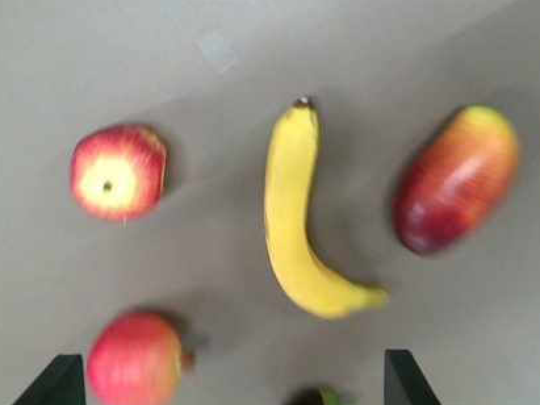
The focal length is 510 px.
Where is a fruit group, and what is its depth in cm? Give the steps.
Pixel: (138, 359)
Edges: (96, 342), (176, 385)
Size in the image = sqrt((176 - 96)**2 + (385 - 342)**2) = 91 px
Real size ~ 7.3 cm
Distance from the camera = focal length * real size / size in the image = 510 * 7.3 / 91 = 40.9 cm
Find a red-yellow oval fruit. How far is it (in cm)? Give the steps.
Pixel: (459, 175)
Edges: (400, 240), (509, 124)
Size in the image = sqrt((509 - 400)**2 + (240 - 124)**2) = 159 px
Real size ~ 11.5 cm
Distance from the camera = focal length * real size / size in the image = 510 * 11.5 / 159 = 36.9 cm
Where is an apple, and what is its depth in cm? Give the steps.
Pixel: (117, 166)
Edges: (113, 220), (121, 125)
Size in the image = sqrt((121 - 113)**2 + (220 - 125)**2) = 95 px
Real size ~ 6.8 cm
Distance from the camera = focal length * real size / size in the image = 510 * 6.8 / 95 = 36.5 cm
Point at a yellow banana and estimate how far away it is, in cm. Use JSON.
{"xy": [325, 293], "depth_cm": 41.5}
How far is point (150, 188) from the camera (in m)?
0.359
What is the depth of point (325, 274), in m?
0.414
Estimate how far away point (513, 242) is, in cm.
43.3
